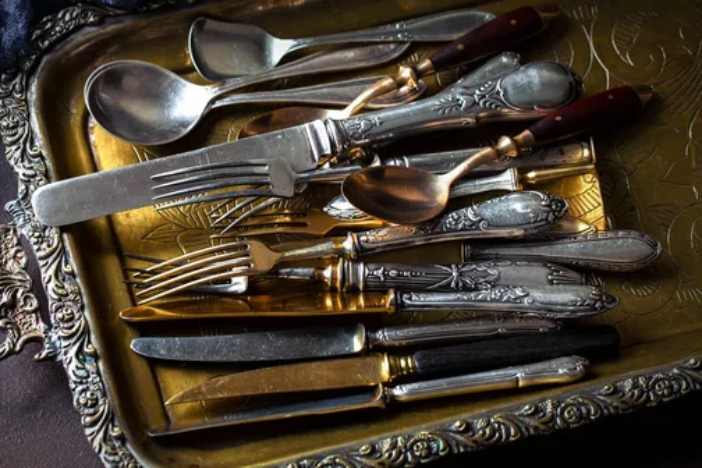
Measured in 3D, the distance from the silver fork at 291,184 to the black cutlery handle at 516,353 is 12.0cm.
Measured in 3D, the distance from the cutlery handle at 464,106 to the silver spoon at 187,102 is 12.5cm.
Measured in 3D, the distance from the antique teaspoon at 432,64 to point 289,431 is 17.8cm.
